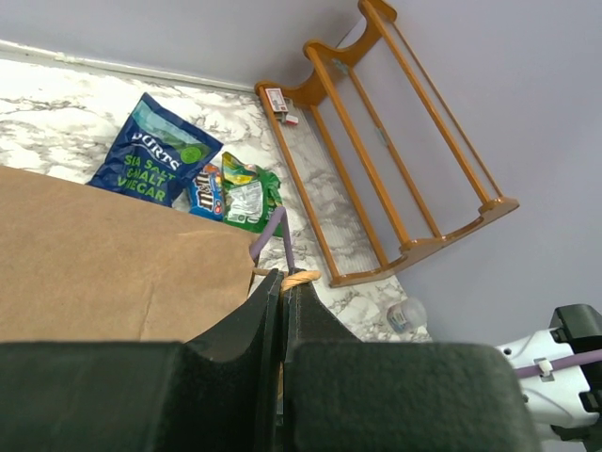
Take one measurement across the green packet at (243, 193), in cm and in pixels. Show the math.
Real span ≈ 9.1 cm
Edges: (224, 193), (278, 193)
Apparent span = 278 − 224 = 54 px
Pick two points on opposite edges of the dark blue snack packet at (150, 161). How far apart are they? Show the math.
Real span ≈ 11.1 cm
Edges: (116, 138), (187, 185)
Apparent span = √((187 − 116)² + (185 − 138)²) = 85 px
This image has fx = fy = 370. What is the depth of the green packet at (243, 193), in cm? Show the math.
Depth = focal length × real span / apparent span = 370 × 9.1 / 54 = 62.4 cm
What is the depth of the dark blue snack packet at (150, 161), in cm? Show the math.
Depth = focal length × real span / apparent span = 370 × 11.1 / 85 = 48.3 cm
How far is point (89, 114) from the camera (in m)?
0.54
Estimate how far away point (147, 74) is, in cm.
66.2
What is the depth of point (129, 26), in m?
0.59
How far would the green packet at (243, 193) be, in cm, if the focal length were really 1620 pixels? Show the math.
Depth = focal length × real span / apparent span = 1620 × 9.1 / 54 = 273.0 cm
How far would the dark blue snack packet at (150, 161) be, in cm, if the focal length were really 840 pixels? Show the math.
Depth = focal length × real span / apparent span = 840 × 11.1 / 85 = 109.7 cm
